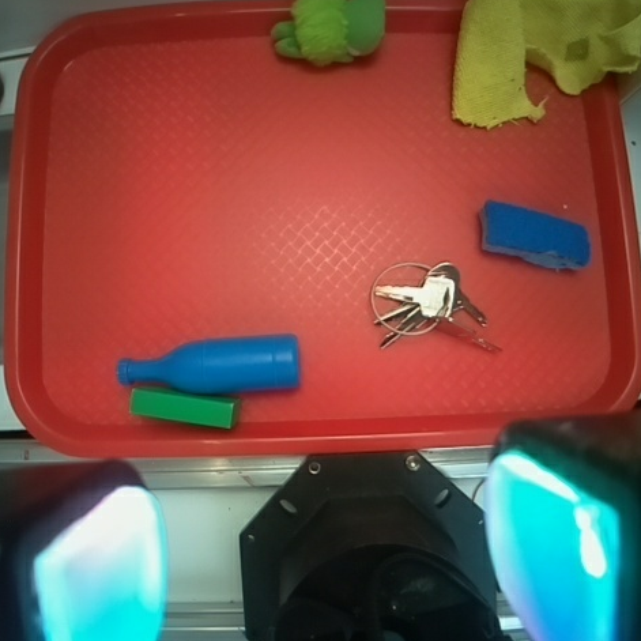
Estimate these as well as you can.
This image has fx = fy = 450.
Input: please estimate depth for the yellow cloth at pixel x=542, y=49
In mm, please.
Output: About 285 mm.
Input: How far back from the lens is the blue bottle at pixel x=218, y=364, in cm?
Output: About 25.3 cm.
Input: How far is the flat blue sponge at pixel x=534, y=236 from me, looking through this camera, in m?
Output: About 0.273 m.
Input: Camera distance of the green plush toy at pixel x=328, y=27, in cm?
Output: About 26.7 cm.
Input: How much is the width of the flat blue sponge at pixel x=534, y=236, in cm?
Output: About 3.2 cm.
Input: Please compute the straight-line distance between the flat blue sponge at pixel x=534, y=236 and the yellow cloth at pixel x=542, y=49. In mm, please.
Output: About 131 mm.
